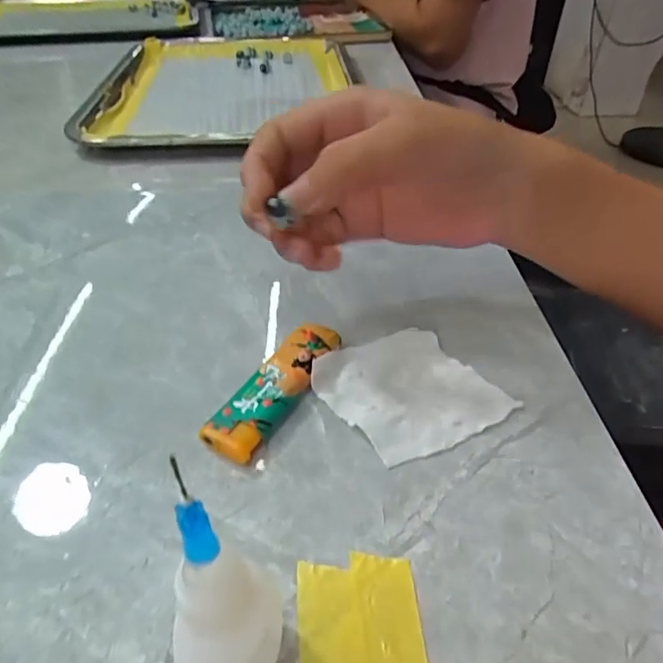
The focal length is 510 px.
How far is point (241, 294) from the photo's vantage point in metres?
0.282

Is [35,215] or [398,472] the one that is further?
[35,215]

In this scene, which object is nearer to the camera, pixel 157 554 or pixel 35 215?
pixel 157 554

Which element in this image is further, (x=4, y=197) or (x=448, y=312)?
(x=4, y=197)

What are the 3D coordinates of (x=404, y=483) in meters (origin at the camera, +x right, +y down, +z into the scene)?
(0.028, 0.057, 0.193)

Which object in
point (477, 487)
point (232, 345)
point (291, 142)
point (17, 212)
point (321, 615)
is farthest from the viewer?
point (17, 212)

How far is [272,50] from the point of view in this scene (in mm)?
648

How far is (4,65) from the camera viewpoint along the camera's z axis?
0.683m

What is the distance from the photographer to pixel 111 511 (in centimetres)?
18.4

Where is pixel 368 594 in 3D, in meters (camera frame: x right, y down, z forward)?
(0.012, 0.083, 0.163)

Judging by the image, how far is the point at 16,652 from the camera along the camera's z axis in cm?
15.0

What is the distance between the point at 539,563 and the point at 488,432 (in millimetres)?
54

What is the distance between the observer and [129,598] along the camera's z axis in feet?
0.529

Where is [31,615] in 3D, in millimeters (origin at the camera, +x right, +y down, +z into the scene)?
(-92, 87, 157)

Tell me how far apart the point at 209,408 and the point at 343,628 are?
10.3cm

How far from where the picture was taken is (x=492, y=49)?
87.3cm

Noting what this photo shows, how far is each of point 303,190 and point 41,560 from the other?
160 millimetres

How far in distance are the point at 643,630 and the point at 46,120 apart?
1.767 ft

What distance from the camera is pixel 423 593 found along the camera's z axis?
0.164 metres

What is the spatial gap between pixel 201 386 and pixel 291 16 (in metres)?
0.768

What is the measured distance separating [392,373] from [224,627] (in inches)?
5.55

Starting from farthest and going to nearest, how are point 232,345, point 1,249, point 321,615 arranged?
point 1,249 > point 232,345 > point 321,615

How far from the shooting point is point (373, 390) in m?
0.226
